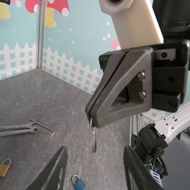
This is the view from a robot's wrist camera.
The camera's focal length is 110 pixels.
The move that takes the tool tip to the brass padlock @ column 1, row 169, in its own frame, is 23.9 cm left, 20.3 cm down and 10.2 cm forward.
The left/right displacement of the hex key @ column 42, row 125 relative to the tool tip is 20.0 cm left.
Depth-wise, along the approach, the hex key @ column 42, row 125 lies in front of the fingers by 25.5 cm.
